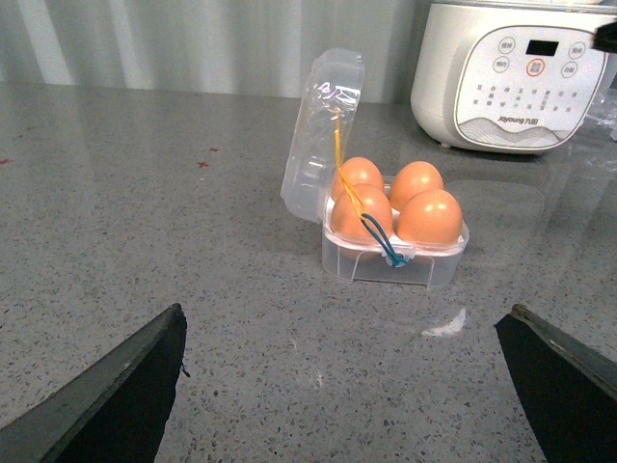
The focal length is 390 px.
Prompt: The egg at column 431, row 216 vs. the box at column 331, row 98 — which is nearer the gripper?
Response: The box.

